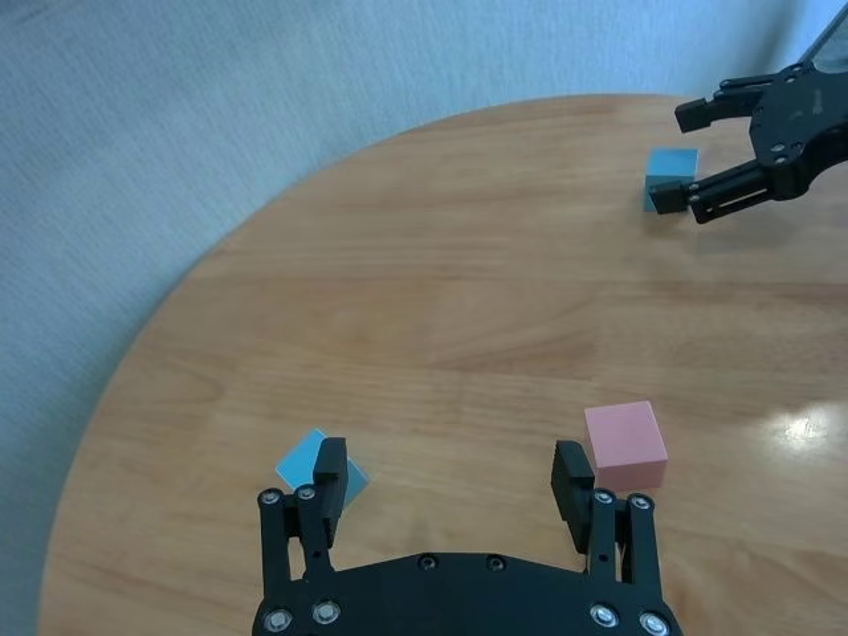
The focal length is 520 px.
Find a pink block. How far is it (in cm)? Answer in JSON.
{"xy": [628, 449], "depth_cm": 22.7}
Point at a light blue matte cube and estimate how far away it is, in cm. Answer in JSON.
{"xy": [669, 164], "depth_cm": 34.0}
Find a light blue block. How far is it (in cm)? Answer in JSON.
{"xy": [296, 467], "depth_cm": 27.0}
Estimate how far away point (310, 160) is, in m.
0.515
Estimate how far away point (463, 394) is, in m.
0.307
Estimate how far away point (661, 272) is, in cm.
32.5
